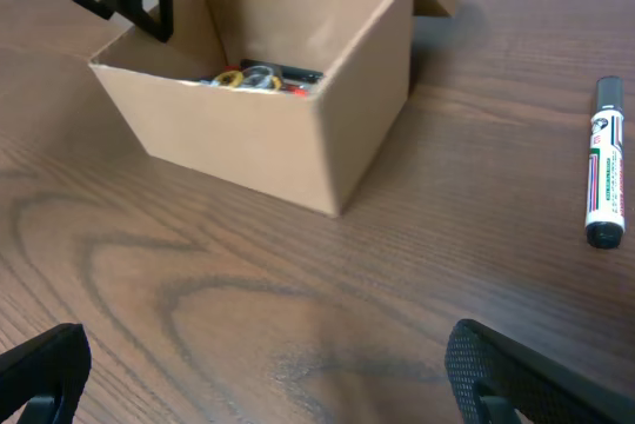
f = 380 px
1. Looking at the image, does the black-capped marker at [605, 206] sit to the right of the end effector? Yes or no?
yes
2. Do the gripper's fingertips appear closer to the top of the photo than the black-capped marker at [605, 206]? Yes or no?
No.
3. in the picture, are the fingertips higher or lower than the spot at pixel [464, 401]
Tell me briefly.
The fingertips are higher in the picture.
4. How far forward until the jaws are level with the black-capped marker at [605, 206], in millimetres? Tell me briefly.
Looks like 115 mm.
